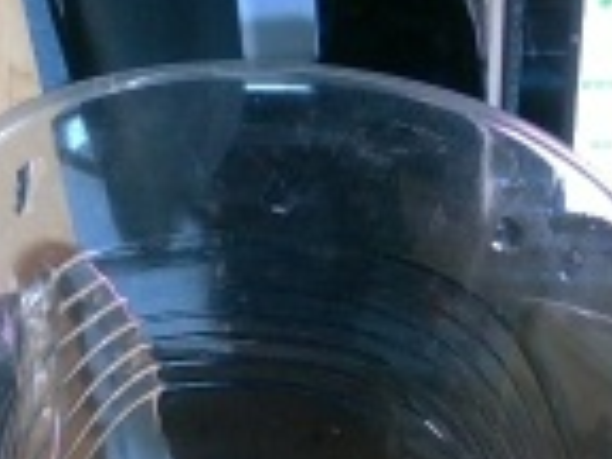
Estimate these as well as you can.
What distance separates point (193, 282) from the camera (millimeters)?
It's 117 millimeters away.
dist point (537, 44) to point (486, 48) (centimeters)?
Straight line: 113.0 centimeters.
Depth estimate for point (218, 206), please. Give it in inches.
The depth is 4.4 inches.
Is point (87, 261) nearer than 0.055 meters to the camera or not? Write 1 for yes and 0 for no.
0
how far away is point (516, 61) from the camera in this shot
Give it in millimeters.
I'd say 1743 millimeters.
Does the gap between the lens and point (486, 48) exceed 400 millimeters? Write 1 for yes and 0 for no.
1
